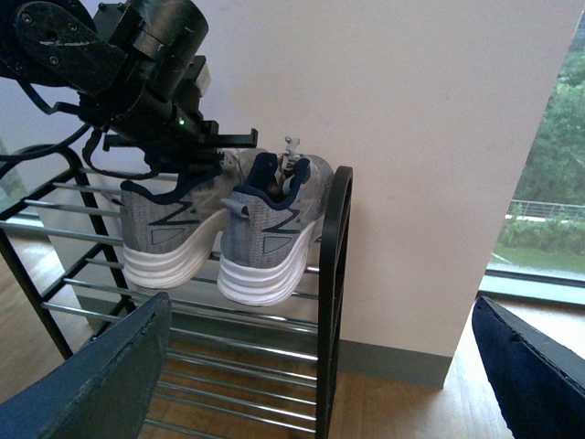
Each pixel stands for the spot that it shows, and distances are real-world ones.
Question: Could you work out the distance between point (532, 379) and point (47, 395)? No need to be exact. Reply in plain English.
Answer: ~10 cm

Question: Distance of point (47, 395) from the lens? No need to be exact. Reply in plain English.
Answer: Roughly 6 cm from the viewpoint.

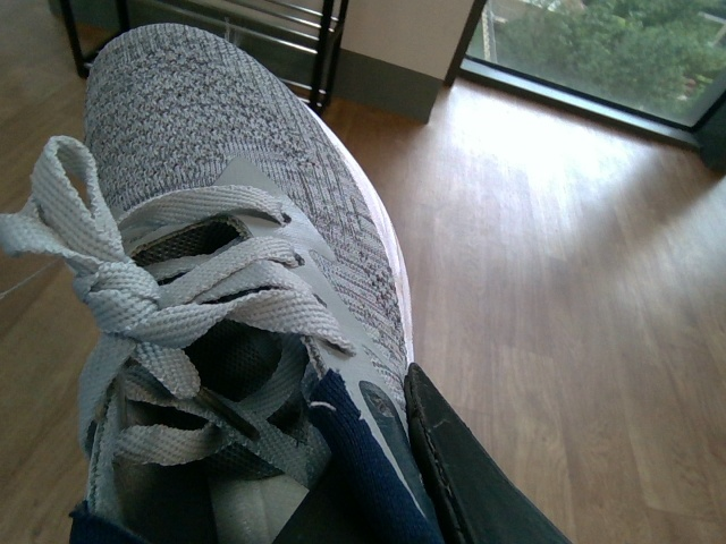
Question: Could you work out the distance between point (172, 247) and point (61, 512)? No need to be exact. Reply in plain English.
Answer: ~55 cm

Question: Distance of point (61, 512) from the lens? No need to be exact. Reply in plain English.
Answer: Roughly 49 cm from the viewpoint.

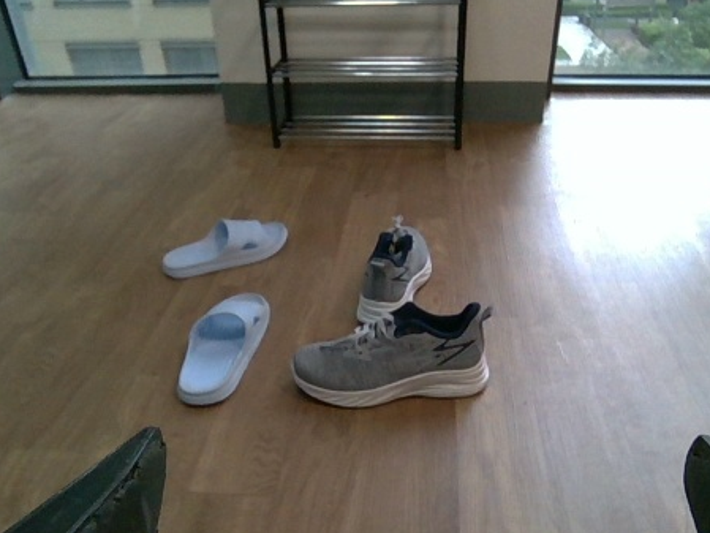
Question: Could you work out the distance between point (198, 383) and point (249, 380)? No need to be exact. Reply in plain English.
Answer: ~7 cm

Question: Distance of point (249, 380) from the lens? No need to be exact. Reply in plain English.
Answer: Roughly 86 cm from the viewpoint.

